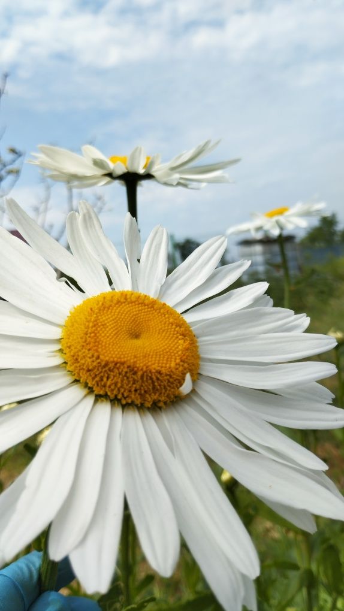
(1) How long is the long white petal @ x=104, y=519 in actual size? Measure in millimeters. Just the number.
Solution: 35
(2) From this vantage point, how far off is the long white petal @ x=104, y=519? Measure in millimeters. Just the number.
Solution: 150
(3) Whats the length of the large daisy bloom @ x=131, y=167
Measure in millimeters. Just the number.
Solution: 77
